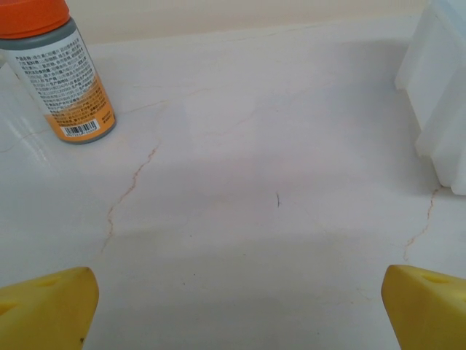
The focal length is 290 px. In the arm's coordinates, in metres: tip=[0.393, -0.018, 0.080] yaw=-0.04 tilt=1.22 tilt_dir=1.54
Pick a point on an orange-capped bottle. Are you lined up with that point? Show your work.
Orange-capped bottle: pixel (58, 73)
Going straight down, the gripper lands at: (242, 339)
Offset right in the image: about -0.123 m
Offset up in the image: about 0.147 m
Image right, in the arm's axes = (cos(yaw), sin(yaw)) = (cos(-0.04), sin(-0.04)) = (0.999, -0.040)
Image up, in the arm's axes = (-sin(yaw), cos(yaw)) = (0.040, 0.999)
Move = offset right * image right + offset up * image up = -0.123 * (0.999, -0.040) + 0.147 * (0.040, 0.999) = (-0.117, 0.152) m
Target = tip + move = (0.393, -0.018) + (-0.117, 0.152) = (0.276, 0.134) m
Distance to move = sqrt((-0.117)^2 + 0.152^2) = 0.192 m
Lined up (within 0.02 m)? 0.192 >= 0.02, so no
